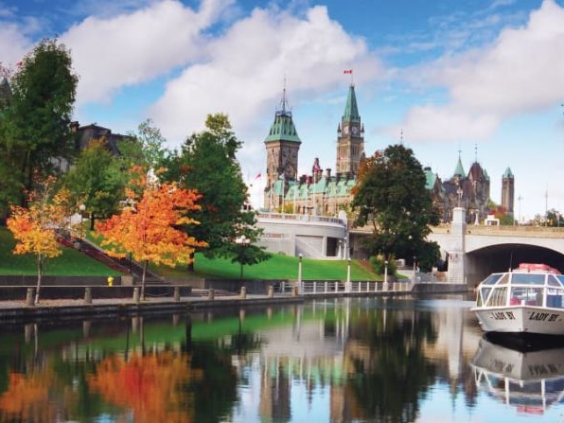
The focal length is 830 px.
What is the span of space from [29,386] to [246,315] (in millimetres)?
25845

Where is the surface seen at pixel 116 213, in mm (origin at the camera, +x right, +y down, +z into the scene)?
(-13607, 156, 68291)

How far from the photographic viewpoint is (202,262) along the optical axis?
239 ft

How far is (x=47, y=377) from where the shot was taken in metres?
19.5

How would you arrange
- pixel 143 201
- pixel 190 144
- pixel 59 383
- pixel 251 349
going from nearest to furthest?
1. pixel 59 383
2. pixel 251 349
3. pixel 143 201
4. pixel 190 144

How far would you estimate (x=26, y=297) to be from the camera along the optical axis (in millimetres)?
38840

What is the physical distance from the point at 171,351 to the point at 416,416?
11.0 metres

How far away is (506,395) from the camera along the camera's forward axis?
63.6 feet

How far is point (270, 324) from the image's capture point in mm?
38349

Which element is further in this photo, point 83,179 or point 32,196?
point 83,179

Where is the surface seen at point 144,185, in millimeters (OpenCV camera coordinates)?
(-9531, -1768, 57354)

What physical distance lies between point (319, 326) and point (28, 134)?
27.8 meters

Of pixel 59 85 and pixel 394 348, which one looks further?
pixel 59 85

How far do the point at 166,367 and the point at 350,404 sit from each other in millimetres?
6357

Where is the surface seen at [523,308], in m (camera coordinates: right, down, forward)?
(9.15, 3.69, 31.25)

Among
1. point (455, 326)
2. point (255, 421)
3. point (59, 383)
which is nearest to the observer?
point (255, 421)

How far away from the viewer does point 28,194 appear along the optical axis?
54.3 m

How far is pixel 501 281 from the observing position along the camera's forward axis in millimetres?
34495

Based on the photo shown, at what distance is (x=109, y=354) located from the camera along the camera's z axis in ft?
79.2

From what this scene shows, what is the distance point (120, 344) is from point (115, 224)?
24766 millimetres

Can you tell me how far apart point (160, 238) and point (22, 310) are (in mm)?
15176

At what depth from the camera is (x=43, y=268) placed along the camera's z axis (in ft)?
154
